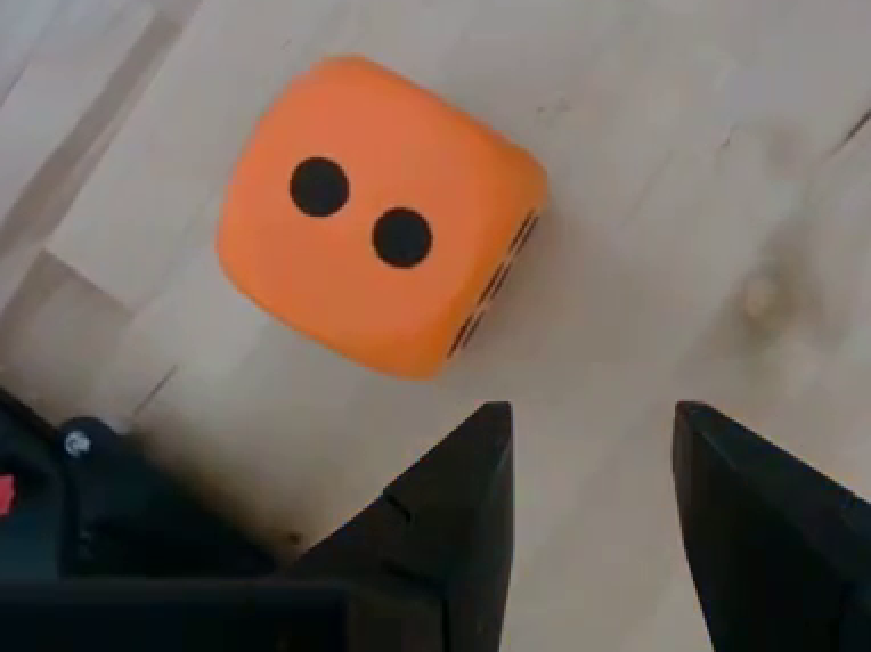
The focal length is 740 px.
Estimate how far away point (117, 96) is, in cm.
28.7
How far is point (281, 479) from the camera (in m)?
0.292
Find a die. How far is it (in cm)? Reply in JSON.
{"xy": [386, 197], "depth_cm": 20.3}
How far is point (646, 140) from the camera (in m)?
0.279
